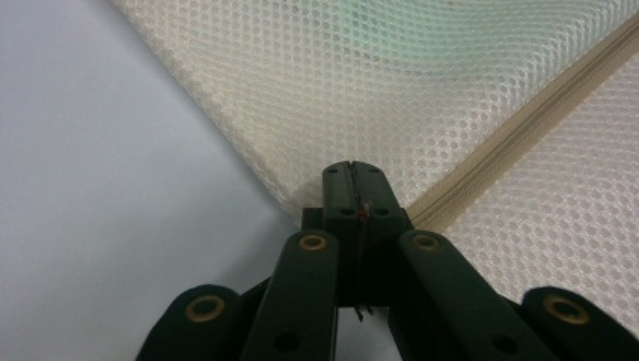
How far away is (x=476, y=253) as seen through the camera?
0.097 m

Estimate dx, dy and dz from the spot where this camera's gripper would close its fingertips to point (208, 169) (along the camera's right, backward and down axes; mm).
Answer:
(-49, -4, -12)

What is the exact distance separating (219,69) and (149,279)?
81 millimetres

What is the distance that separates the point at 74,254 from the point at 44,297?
0.045 ft

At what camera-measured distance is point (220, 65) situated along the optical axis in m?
0.132

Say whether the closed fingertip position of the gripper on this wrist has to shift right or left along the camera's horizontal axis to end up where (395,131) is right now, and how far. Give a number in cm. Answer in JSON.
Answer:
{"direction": "right", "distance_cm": 1.9}

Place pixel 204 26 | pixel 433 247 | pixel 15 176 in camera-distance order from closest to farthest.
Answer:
1. pixel 433 247
2. pixel 15 176
3. pixel 204 26

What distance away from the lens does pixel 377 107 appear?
5.13 inches

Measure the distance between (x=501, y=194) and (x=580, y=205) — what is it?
0.128 feet

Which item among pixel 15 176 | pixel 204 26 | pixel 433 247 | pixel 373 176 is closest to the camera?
pixel 433 247

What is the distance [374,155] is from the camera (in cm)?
10.6

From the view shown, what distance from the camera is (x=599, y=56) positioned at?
14.2 centimetres

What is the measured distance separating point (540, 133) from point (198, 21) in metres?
0.147

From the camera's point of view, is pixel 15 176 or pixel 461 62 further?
pixel 461 62

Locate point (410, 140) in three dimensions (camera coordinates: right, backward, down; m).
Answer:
(0.034, -0.122, -0.015)

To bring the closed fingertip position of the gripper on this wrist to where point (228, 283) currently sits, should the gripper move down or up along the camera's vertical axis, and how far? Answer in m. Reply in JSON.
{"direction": "down", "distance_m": 0.025}

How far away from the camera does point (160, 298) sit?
3.95 inches

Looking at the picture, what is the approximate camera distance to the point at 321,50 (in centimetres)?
13.8

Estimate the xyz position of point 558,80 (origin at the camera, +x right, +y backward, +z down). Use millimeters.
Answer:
(100, -136, -42)

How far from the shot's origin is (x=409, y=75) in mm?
137

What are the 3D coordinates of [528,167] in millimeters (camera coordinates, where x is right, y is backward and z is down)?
(81, -126, -5)

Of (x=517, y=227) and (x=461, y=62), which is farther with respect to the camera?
(x=461, y=62)

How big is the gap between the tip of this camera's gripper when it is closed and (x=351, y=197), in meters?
0.031

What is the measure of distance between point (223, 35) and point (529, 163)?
0.436 feet

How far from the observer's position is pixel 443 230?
0.323ft

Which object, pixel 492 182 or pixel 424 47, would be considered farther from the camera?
pixel 424 47

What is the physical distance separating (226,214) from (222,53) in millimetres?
68
